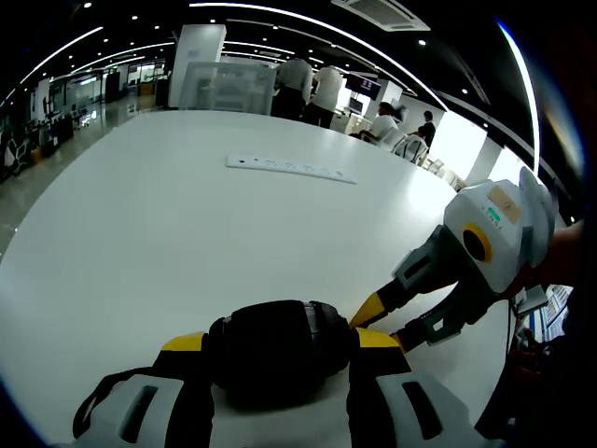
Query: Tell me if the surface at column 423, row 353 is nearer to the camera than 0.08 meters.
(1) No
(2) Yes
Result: 1
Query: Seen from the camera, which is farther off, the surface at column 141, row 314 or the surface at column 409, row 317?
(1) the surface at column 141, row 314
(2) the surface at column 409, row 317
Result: 2
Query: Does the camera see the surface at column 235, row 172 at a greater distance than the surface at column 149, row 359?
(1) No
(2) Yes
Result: 2
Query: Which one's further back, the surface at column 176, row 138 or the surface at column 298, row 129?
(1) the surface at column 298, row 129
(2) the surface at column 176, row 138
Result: 1
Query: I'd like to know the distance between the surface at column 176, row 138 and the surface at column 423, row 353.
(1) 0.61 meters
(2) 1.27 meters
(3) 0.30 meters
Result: 1
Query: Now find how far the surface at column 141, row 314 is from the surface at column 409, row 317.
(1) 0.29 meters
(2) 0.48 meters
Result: 1
